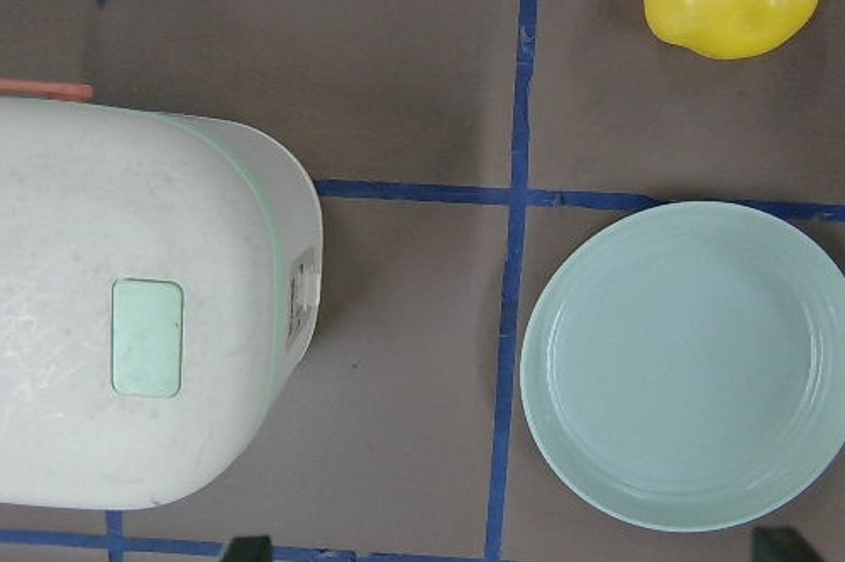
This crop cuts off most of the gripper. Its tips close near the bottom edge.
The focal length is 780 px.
Query: In the end effector's frame, what is the left/right and up/down move toward the green button? (in inches)
Result: 4.9 inches to the left, 1.1 inches up
Query: Depth to the green button, please. (in inches)
Result: 11.5 inches
